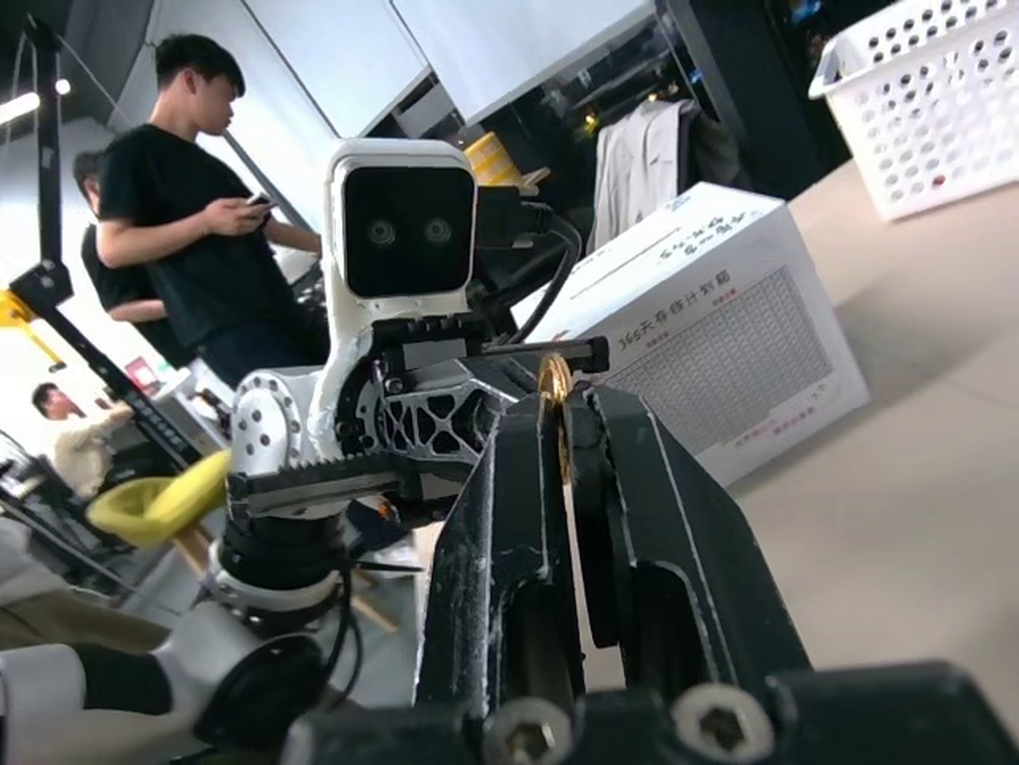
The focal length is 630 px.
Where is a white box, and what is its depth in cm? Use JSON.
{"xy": [701, 327], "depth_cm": 37.2}
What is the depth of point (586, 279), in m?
0.442
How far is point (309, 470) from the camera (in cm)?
16.2
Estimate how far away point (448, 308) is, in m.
0.205
